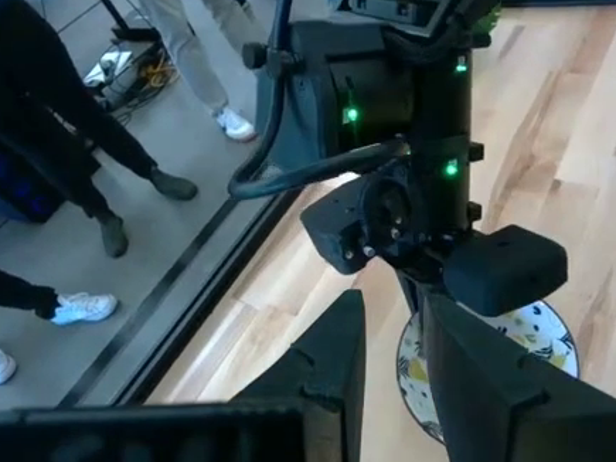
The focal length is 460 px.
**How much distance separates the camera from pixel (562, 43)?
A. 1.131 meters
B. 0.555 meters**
B

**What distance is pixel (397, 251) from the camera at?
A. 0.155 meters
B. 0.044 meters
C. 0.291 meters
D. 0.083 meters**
C

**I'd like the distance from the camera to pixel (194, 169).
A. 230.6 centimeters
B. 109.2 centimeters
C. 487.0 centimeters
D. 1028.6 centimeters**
A

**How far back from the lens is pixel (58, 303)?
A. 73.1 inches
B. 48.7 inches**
A

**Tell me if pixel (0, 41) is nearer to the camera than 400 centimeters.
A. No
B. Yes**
B

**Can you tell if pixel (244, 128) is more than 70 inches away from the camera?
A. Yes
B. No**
A

